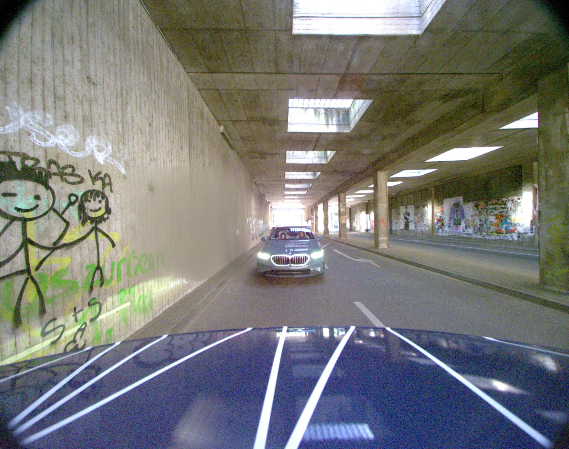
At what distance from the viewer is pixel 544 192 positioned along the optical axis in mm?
3756

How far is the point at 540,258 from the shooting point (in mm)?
3864

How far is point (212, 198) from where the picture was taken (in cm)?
593

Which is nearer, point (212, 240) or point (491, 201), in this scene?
point (212, 240)

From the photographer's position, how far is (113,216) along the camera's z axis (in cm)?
252

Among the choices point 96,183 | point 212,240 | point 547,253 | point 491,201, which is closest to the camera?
point 96,183

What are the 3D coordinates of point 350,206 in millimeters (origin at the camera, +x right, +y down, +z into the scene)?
(12655, -3955, 39116)

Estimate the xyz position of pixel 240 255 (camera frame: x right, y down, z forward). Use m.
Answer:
(-2.19, 1.40, 9.76)

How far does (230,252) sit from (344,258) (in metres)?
5.18

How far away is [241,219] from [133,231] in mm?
7378

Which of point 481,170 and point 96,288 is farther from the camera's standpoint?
point 481,170

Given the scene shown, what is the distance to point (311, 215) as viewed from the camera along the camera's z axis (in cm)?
3626

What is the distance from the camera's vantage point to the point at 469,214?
1439cm

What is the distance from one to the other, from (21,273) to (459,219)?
67.3 ft

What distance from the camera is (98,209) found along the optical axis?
2334 mm

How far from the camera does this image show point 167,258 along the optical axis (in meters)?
3.66

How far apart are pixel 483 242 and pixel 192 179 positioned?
58.5 ft

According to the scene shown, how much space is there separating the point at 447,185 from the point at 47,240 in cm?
2123

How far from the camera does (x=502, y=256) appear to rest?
29.9ft

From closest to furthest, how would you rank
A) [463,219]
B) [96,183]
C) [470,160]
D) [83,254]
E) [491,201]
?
1. [83,254]
2. [96,183]
3. [470,160]
4. [491,201]
5. [463,219]

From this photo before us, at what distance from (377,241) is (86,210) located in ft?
36.3

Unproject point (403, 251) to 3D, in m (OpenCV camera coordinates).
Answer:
(6.30, 1.33, 10.69)

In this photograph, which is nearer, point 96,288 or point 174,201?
point 96,288
